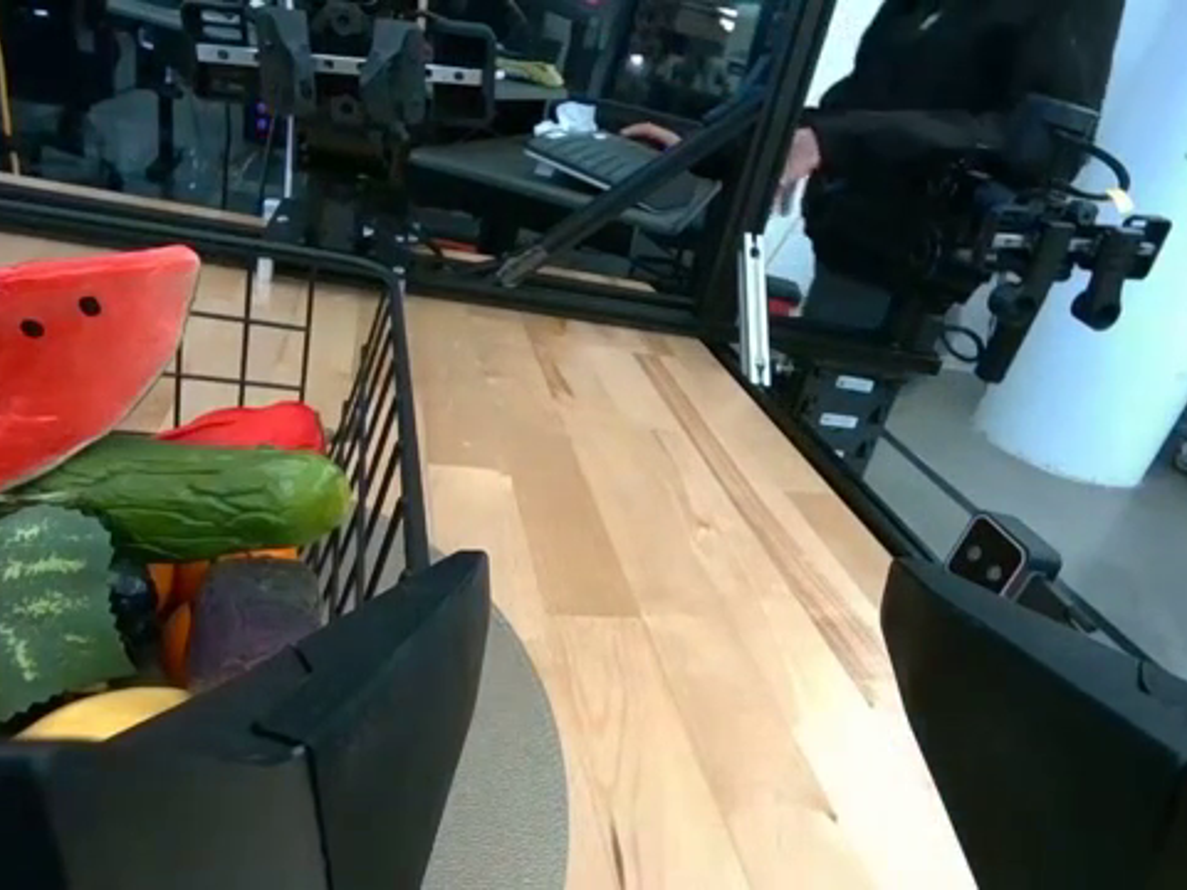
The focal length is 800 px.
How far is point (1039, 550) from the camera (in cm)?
42.2
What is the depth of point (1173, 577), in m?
2.931
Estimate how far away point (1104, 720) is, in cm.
6.7
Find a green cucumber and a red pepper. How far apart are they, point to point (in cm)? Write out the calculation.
Green cucumber: pixel (191, 503), depth ≈ 25.0 cm
Red pepper: pixel (278, 423), depth ≈ 33.9 cm
Difference in the image plane ≈ 3.0 cm
Depth difference = 33.9 - 25.0 = 8.9 cm
Straight-line distance = sqrt(difference in the image plane^2 + depth difference^2) = sqrt(3.0^2 + 8.9^2) = 9.4 cm
